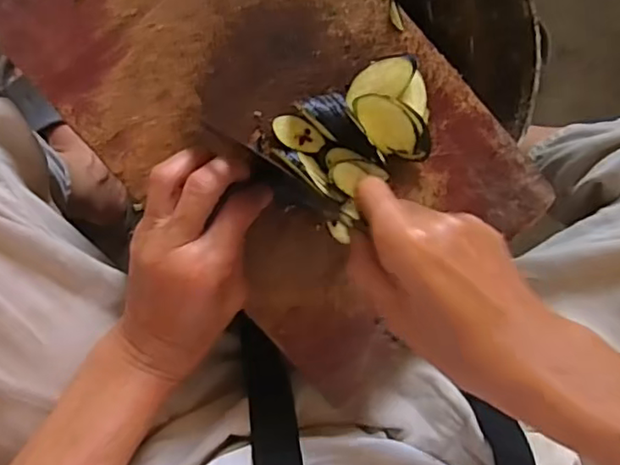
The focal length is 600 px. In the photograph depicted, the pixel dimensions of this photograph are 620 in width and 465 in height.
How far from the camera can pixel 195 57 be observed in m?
0.367

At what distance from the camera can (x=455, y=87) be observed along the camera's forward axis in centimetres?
40.1

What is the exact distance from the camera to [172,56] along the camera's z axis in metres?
0.365

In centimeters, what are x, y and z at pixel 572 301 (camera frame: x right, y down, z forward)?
(18.5, 4.5, 45.3)

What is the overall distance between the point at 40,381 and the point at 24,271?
0.065 m

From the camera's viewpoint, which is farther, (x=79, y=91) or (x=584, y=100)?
(x=584, y=100)

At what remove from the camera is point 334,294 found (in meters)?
0.415

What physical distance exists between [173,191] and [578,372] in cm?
22.3

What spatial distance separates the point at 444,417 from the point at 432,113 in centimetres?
21.2

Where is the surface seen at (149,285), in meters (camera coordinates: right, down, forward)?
(-0.093, 0.028, 0.345)

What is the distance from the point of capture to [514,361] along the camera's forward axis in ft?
0.979

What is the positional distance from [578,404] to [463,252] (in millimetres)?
81

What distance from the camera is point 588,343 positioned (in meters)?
0.310

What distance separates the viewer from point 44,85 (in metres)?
0.350

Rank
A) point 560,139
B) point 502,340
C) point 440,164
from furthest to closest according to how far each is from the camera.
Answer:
1. point 560,139
2. point 440,164
3. point 502,340

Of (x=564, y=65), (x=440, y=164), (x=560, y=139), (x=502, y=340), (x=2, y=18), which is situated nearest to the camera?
(x=502, y=340)

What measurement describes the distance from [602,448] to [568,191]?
298 millimetres

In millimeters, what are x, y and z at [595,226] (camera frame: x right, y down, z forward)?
(218, -8, 482)

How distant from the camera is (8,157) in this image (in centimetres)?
37.7

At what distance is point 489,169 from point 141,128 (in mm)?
237

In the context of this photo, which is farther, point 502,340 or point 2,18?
point 2,18

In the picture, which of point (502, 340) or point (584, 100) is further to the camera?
point (584, 100)

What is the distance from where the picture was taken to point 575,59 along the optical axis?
2.540ft
